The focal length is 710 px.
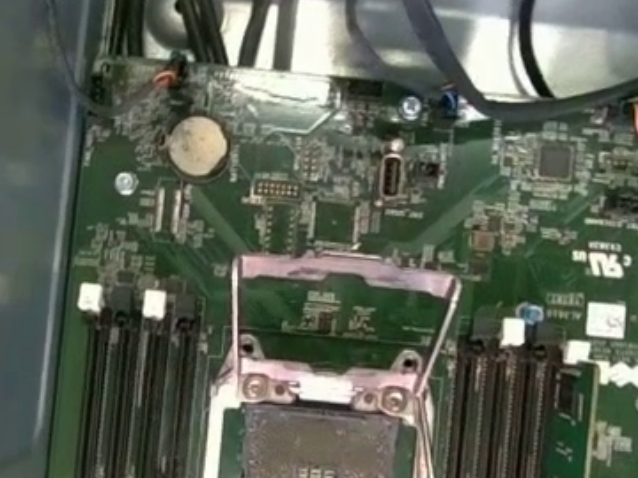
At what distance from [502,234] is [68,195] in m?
0.149

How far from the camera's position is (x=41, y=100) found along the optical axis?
21.2cm

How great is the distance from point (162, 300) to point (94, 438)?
0.054 metres

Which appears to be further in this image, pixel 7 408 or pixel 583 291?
pixel 583 291

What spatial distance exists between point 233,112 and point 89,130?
50mm

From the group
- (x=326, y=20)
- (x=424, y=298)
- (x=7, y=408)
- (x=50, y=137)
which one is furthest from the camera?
(x=326, y=20)

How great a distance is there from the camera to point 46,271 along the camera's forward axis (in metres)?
0.226

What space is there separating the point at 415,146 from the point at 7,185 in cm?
13.3

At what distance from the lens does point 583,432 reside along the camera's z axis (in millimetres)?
212

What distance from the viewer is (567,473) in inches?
8.52

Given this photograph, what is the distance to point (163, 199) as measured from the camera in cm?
24.3

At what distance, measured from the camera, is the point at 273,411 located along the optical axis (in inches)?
9.13

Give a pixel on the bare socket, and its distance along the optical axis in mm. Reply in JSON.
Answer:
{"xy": [311, 439], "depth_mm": 231}

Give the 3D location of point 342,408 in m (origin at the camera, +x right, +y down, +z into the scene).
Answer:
(0.008, 0.057, 0.232)

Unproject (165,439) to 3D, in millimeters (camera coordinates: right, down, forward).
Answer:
(-52, 68, 232)

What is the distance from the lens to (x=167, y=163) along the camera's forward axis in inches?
9.54

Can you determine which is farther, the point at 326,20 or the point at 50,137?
the point at 326,20

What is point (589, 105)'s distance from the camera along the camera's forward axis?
0.798 ft
